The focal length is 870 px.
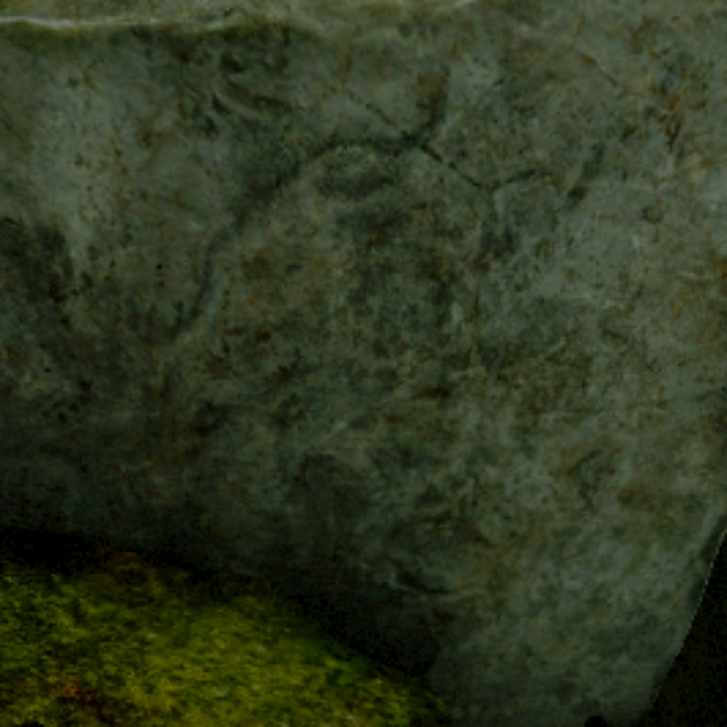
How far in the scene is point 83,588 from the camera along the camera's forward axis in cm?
262

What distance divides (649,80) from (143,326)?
1.53 metres

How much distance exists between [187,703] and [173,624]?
31 cm

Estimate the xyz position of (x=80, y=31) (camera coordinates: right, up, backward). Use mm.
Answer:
(-650, 746, -2466)

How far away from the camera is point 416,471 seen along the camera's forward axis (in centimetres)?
272

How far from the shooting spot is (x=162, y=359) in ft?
8.73

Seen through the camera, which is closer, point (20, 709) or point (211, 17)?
point (20, 709)

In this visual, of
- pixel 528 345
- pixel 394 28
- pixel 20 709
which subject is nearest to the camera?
pixel 20 709

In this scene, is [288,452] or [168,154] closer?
[168,154]

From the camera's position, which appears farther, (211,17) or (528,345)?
(528,345)

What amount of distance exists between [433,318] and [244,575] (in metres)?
1.02

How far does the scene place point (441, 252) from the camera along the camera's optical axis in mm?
2565

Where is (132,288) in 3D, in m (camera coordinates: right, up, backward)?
(-0.61, 0.17, -2.61)

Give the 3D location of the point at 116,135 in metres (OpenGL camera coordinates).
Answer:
(-0.60, 0.53, -2.51)

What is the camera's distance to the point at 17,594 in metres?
2.52

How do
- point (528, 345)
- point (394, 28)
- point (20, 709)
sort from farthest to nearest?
point (528, 345) > point (394, 28) > point (20, 709)

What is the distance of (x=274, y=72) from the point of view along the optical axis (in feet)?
8.12

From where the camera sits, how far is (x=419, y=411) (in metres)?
2.68

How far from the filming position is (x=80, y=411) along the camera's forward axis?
2715 millimetres

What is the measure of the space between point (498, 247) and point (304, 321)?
1.92 feet

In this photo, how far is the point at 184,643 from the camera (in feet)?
8.22

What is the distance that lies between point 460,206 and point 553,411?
664mm

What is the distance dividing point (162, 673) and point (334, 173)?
1425 mm
